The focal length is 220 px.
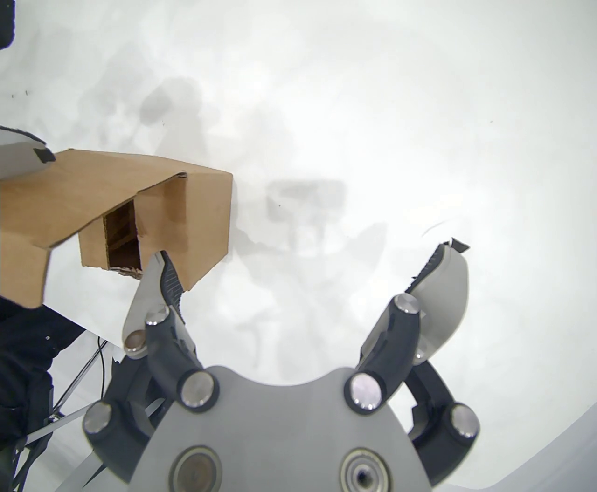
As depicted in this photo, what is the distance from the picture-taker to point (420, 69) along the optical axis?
165 millimetres

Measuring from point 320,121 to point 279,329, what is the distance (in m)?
0.21

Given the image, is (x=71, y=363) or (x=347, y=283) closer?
(x=347, y=283)

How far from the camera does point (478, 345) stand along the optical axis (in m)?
0.23

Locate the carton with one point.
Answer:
[117,205]

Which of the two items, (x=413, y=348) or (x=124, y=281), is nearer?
(x=413, y=348)

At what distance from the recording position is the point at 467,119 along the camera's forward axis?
0.560 feet

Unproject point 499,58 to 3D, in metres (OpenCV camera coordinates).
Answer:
(0.168, -0.142, 0.154)

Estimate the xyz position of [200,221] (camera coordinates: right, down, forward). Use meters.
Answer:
(-0.063, -0.012, 0.161)

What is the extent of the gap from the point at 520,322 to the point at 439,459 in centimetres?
26.1

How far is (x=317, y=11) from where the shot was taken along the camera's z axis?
16.3cm

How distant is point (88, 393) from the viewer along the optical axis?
111.8cm

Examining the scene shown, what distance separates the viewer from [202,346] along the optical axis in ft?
0.88

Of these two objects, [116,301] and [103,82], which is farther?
[116,301]

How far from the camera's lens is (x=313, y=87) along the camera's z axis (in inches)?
7.03

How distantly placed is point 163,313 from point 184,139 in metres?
0.18

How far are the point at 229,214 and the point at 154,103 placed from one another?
0.12m

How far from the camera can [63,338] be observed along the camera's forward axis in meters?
0.55
